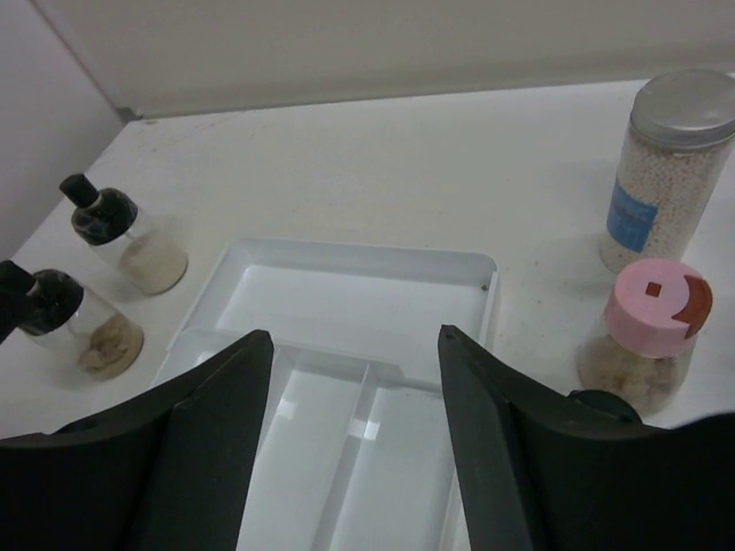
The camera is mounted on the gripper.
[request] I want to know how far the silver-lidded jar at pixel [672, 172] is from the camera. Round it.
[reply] 27 cm
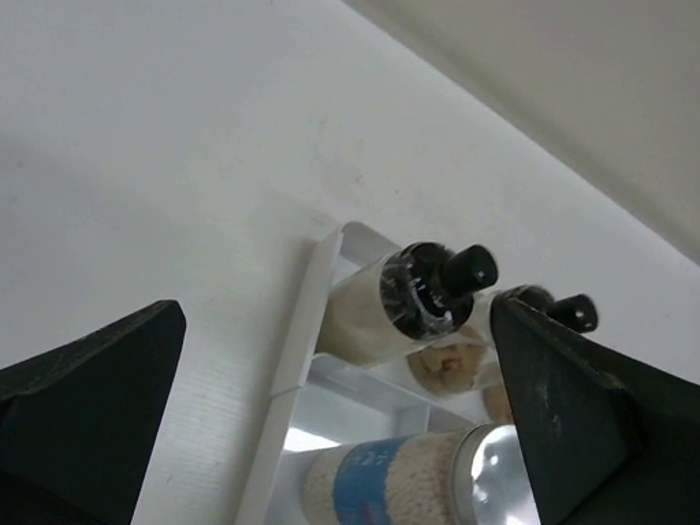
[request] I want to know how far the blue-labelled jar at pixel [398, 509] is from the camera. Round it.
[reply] 26 cm
